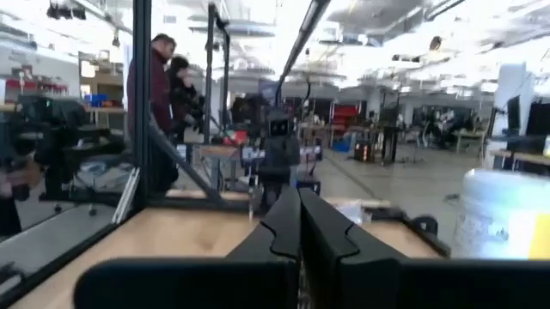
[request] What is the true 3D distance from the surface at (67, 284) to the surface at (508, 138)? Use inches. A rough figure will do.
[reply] 179 in
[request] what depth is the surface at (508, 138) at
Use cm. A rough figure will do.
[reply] 353 cm
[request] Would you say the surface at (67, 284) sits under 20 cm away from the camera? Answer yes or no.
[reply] no
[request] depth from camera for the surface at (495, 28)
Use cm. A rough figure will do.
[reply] 432 cm
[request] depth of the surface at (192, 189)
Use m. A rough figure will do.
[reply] 0.92 m
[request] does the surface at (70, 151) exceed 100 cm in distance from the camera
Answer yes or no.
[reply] no
